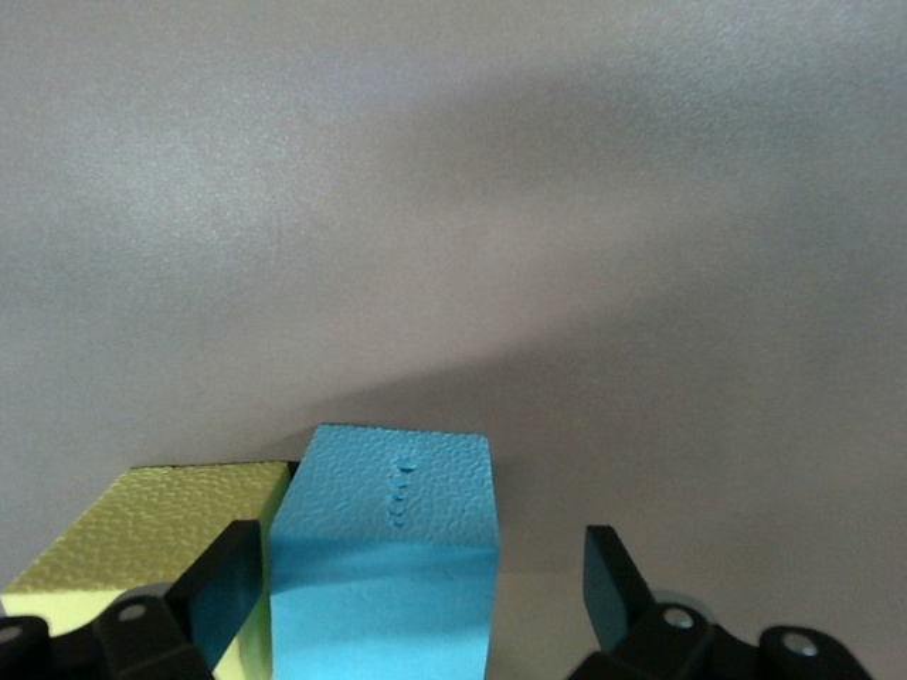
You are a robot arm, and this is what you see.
> Which side of the frame, right or left, would you cut away to lose the yellow block at (156, 520) while keeping the light blue block at (386, 527)?
left
> As a shutter curtain closes across the frame starting from the left, which is hidden last, the yellow block at (156, 520) or the light blue block at (386, 527)?
the light blue block
